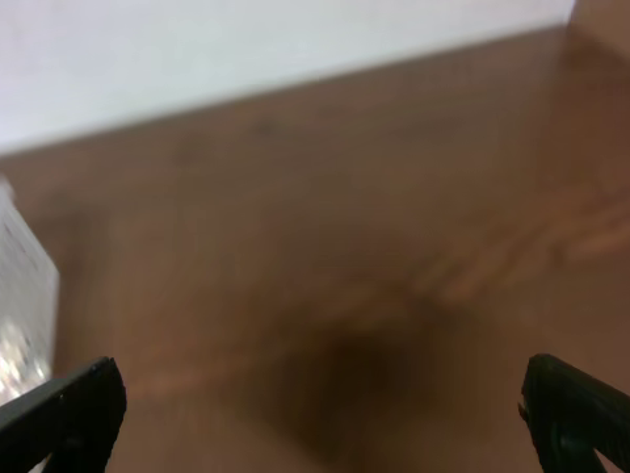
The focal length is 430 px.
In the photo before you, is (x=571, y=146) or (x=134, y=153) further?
(x=134, y=153)

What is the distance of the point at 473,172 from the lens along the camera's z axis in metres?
0.404

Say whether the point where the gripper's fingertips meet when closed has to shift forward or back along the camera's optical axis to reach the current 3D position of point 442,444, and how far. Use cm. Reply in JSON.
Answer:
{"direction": "forward", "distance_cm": 15.9}

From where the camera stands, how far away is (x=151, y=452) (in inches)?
10.34

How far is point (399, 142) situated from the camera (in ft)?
1.448

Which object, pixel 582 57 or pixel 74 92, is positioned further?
pixel 582 57

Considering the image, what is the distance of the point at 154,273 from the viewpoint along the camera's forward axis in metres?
0.353

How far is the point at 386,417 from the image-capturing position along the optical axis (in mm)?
267

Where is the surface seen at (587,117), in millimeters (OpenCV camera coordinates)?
(288, -126, 446)

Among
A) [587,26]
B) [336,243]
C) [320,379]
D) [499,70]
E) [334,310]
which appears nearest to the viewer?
[320,379]

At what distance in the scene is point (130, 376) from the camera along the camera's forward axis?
0.971ft

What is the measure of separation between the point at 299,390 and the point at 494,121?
0.347 meters

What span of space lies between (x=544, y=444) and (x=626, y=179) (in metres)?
0.391

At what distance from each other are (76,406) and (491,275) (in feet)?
1.013

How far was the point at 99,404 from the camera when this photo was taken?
0.284ft

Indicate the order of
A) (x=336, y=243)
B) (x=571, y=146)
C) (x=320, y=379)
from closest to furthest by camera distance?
(x=320, y=379) → (x=336, y=243) → (x=571, y=146)

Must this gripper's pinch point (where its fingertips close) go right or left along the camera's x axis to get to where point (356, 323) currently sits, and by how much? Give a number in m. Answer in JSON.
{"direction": "right", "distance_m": 0.030}

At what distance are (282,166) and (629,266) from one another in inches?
12.14

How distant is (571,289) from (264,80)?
39.9cm

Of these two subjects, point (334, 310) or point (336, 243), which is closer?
point (334, 310)

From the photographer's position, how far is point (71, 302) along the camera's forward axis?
34.0 centimetres

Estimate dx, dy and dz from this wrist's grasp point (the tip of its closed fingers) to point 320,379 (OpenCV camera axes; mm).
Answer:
(4, 61, 191)

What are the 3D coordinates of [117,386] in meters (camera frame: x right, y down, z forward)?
(-0.044, 0.034, 0.095)

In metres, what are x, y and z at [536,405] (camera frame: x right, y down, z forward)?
(0.047, 0.036, 0.091)

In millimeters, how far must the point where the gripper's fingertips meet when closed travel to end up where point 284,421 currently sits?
194

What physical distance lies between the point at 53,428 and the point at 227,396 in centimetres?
22.3

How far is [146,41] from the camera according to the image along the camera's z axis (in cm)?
44.5
